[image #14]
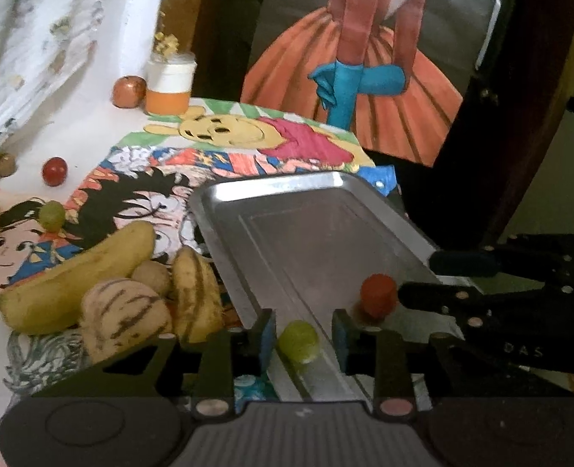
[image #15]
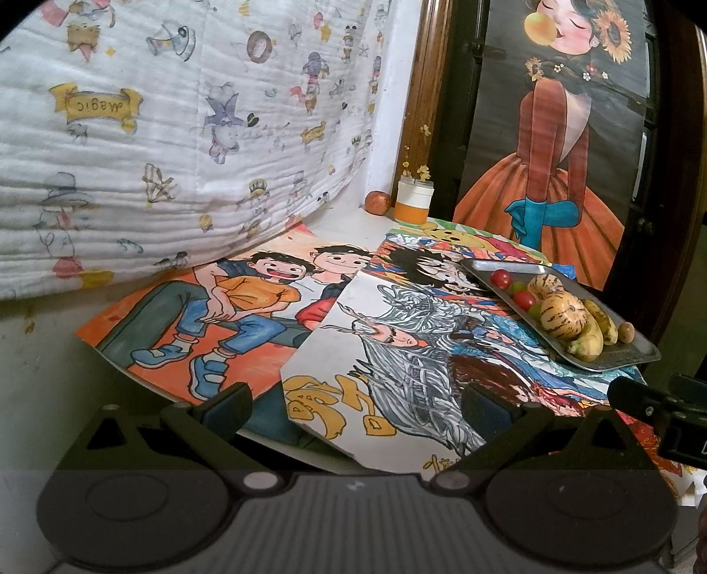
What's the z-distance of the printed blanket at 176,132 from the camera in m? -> 0.193 m
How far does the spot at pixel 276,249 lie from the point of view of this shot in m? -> 0.399 m
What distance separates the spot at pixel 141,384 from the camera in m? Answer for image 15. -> 0.159 m
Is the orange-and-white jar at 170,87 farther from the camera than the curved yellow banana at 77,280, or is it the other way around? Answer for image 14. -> The orange-and-white jar
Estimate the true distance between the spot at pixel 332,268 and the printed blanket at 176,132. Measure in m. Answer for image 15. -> 0.240 m
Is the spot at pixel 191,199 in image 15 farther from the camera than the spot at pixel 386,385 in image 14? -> Yes
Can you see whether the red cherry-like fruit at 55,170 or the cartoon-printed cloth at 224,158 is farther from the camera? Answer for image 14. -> The cartoon-printed cloth
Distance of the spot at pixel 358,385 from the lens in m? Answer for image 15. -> 0.194 m
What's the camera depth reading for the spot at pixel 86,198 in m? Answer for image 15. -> 0.146 m
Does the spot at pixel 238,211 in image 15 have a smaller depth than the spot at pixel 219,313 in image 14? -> No
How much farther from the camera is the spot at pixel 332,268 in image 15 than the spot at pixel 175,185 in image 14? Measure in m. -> 0.077 m
